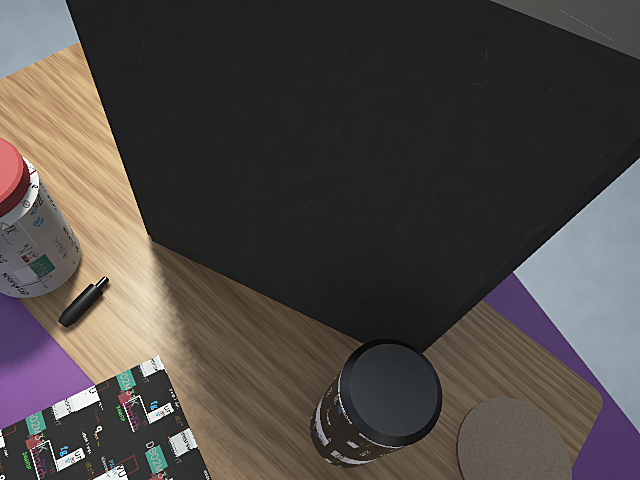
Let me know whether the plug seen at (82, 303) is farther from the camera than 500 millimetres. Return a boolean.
false

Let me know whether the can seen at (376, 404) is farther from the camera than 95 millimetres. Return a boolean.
true

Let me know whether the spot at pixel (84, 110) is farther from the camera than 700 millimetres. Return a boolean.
false

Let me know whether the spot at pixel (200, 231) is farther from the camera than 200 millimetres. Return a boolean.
true

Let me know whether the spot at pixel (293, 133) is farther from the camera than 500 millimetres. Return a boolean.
false

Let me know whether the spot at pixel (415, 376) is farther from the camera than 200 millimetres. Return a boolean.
true

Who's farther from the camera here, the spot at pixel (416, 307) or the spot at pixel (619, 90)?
spot at pixel (416, 307)

